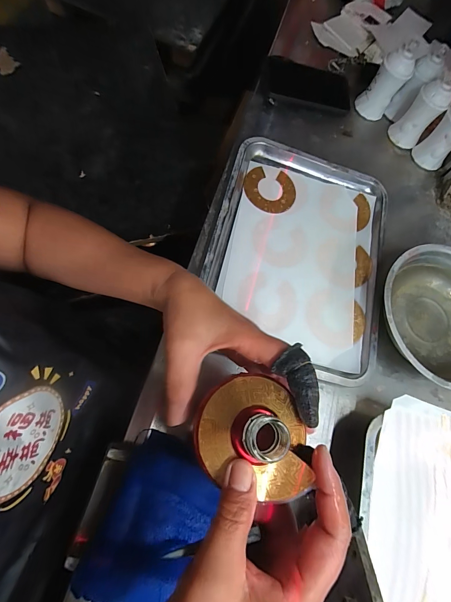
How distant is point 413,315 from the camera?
438 millimetres

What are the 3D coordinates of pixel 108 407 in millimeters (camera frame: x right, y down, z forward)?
(-135, 123, 354)

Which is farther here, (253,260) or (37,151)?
(37,151)

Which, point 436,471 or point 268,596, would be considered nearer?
point 268,596

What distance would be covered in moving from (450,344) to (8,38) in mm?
1111

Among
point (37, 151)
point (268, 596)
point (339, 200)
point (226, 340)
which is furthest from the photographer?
point (37, 151)

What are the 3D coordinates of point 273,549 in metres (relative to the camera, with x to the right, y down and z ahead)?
(0.032, 0.161, 0.193)

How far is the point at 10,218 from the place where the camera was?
0.301 m

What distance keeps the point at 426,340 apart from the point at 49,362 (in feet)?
1.569

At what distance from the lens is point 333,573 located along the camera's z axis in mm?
157

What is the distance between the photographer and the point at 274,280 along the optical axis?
0.423 meters

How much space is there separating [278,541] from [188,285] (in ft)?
0.634

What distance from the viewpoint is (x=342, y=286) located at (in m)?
0.438

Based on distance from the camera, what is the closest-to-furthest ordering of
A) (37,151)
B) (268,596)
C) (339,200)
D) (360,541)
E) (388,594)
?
(268,596)
(360,541)
(388,594)
(339,200)
(37,151)

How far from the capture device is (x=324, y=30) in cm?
61.7

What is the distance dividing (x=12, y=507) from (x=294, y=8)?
99.2cm

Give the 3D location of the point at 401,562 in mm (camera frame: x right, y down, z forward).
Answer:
(180, 265, 296)

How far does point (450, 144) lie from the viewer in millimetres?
500

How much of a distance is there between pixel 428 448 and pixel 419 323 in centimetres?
17.9

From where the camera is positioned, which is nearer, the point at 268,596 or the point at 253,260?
the point at 268,596

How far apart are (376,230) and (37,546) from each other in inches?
23.68

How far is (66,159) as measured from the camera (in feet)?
2.060

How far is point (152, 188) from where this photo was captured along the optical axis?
0.616m
